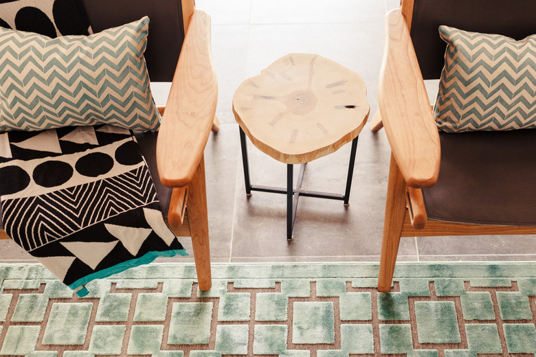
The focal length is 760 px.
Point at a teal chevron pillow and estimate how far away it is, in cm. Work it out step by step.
Pixel: (486, 82)
Endpoints: (451, 132), (534, 34)
Size in the image = √((534 - 451)² + (132 - 34)²) = 128 px
Physical size ≈ 33.2 cm
Depth = focal length · physical size / size in the image = 760 · 33.2 / 128 = 197.1 cm
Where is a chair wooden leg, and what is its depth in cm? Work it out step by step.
Pixel: (200, 226)
Endpoints: (201, 157), (204, 290)
Size in the image = √((204 - 201)² + (290 - 157)²) = 133 px
Physical size ≈ 35.5 cm
Depth = focal length · physical size / size in the image = 760 · 35.5 / 133 = 202.9 cm
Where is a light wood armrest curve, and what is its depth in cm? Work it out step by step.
Pixel: (407, 107)
Endpoints: (389, 12), (422, 187)
Size in the image = √((422 - 389)² + (187 - 12)²) = 178 px
Physical size ≈ 43.6 cm
Depth = focal length · physical size / size in the image = 760 · 43.6 / 178 = 186.2 cm
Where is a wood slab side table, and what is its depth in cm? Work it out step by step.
Pixel: (300, 119)
Endpoints: (286, 237), (319, 56)
Size in the image = √((319 - 286)² + (237 - 56)²) = 184 px
Physical size ≈ 50.9 cm
Depth = focal length · physical size / size in the image = 760 · 50.9 / 184 = 210.2 cm
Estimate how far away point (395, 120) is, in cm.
186.0
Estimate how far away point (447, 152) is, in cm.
204.5
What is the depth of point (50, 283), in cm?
229.0
